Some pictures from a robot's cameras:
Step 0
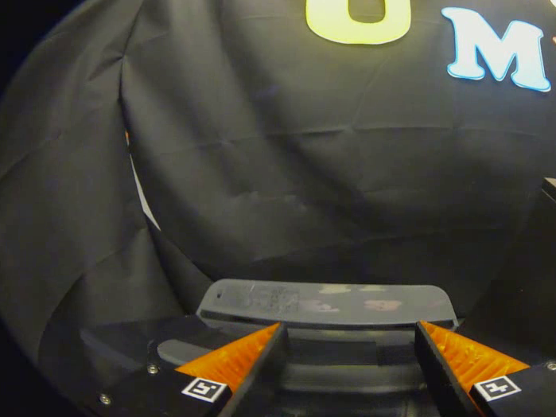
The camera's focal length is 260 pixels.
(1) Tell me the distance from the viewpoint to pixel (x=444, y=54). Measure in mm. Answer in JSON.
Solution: {"estimate_mm": 473}
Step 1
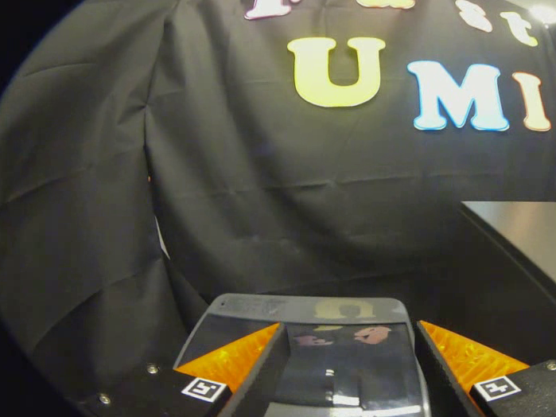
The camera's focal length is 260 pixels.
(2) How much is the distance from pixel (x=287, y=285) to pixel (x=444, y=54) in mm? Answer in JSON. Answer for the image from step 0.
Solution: {"estimate_mm": 736}
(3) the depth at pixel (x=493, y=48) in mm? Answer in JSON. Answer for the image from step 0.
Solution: {"estimate_mm": 403}
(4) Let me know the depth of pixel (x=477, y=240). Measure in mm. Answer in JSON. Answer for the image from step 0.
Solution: {"estimate_mm": 684}
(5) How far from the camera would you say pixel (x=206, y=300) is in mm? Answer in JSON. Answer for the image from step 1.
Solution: {"estimate_mm": 877}
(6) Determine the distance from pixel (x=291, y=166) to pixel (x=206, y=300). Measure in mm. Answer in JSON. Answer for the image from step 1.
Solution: {"estimate_mm": 612}
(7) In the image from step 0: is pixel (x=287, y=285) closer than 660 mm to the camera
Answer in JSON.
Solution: {"estimate": true}
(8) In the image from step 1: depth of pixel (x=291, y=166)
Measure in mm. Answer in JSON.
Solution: {"estimate_mm": 784}
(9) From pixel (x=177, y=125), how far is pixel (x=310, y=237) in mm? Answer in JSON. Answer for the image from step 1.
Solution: {"estimate_mm": 597}
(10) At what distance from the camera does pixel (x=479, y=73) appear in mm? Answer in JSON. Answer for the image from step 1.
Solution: {"estimate_mm": 595}
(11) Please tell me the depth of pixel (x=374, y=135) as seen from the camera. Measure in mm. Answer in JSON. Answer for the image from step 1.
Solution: {"estimate_mm": 745}
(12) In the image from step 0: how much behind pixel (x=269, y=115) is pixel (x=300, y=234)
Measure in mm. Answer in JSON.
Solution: {"estimate_mm": 152}
